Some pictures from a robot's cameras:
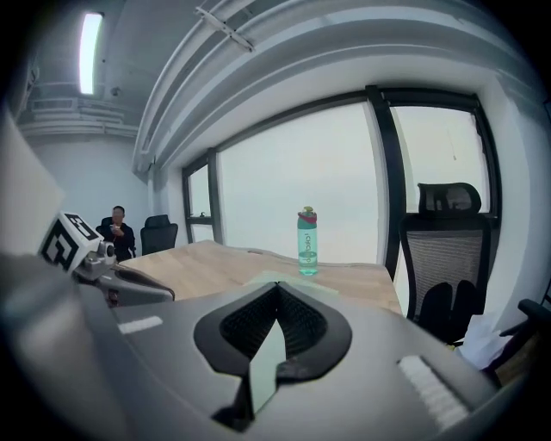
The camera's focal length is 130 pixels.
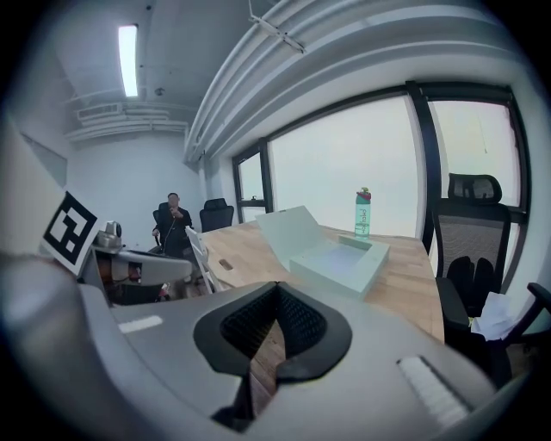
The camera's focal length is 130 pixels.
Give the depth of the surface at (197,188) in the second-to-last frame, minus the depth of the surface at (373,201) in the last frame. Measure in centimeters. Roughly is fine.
84 cm.
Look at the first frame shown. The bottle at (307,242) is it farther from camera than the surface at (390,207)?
No.
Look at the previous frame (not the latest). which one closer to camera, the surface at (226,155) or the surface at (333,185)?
The surface at (333,185).
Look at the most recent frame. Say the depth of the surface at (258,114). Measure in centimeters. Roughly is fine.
About 119 cm.
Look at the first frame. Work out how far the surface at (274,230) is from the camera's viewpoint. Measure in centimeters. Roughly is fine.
About 112 cm.
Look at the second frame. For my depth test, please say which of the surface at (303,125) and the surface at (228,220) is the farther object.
The surface at (228,220).
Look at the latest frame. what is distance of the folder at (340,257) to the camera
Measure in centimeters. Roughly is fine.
About 46 cm.
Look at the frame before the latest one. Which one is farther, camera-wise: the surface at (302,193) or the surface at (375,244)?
The surface at (302,193).
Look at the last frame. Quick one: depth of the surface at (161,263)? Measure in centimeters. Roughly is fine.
About 12 cm.
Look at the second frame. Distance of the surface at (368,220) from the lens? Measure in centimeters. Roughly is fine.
About 58 cm.
